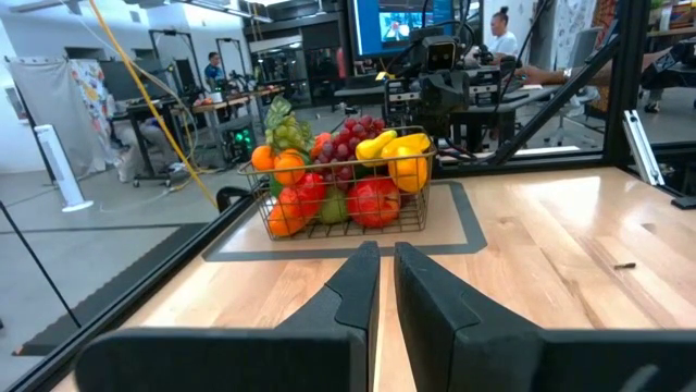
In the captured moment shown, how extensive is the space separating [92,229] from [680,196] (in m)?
3.94

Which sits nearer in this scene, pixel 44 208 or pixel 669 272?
pixel 669 272

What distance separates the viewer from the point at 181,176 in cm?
447.8

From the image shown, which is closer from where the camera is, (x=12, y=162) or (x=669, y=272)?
(x=669, y=272)

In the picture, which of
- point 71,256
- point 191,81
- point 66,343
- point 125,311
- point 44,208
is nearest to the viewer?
point 66,343

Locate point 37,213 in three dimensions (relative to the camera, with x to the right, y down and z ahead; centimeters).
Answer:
(-344.7, 15.9, 383.2)

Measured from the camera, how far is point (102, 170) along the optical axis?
530.7cm

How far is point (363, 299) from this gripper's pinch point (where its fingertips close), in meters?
0.04

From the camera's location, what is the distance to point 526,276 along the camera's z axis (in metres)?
0.39

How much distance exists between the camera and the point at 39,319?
194.7 centimetres

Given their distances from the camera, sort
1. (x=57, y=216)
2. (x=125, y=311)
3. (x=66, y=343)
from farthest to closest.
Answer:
(x=57, y=216), (x=125, y=311), (x=66, y=343)

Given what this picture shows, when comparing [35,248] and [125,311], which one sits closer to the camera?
[125,311]

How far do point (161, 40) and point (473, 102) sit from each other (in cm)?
543.6

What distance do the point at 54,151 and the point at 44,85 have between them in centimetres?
168.7

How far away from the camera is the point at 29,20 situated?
468.6cm

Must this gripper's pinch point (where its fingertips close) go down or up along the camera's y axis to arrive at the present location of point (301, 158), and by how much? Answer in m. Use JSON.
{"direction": "up", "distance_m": 0.081}

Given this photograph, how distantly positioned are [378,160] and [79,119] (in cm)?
608.6

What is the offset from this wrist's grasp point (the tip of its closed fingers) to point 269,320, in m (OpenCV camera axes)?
(-0.097, 0.110, 0.264)

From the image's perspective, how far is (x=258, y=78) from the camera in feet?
17.90

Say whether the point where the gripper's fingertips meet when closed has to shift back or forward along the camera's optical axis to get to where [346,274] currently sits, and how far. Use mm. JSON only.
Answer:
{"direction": "back", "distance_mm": 28}

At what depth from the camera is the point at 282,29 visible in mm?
5300

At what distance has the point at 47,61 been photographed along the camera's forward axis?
4618mm

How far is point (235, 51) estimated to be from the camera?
5504 millimetres

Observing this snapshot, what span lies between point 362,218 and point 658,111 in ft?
17.95

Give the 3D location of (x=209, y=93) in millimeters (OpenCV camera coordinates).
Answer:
(-2036, -1531, 5050)

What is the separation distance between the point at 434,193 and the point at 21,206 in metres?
5.40

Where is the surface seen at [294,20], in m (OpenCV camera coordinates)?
(-0.835, -2.651, 5.183)
